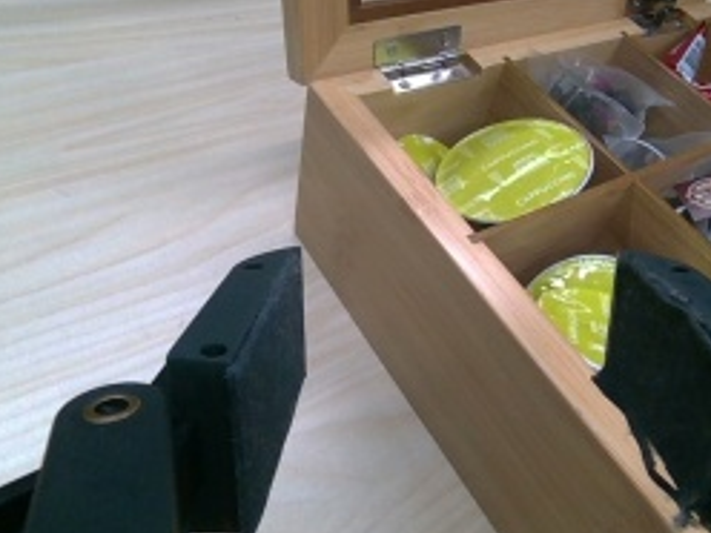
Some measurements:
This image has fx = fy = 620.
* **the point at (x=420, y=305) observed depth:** 191 mm.
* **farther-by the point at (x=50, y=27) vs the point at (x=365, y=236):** 123 mm.
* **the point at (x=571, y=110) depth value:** 222 mm.
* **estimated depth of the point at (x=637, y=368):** 91 mm.
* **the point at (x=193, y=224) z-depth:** 260 mm.
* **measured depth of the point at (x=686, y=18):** 283 mm.
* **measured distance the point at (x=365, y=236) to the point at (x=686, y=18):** 202 mm.
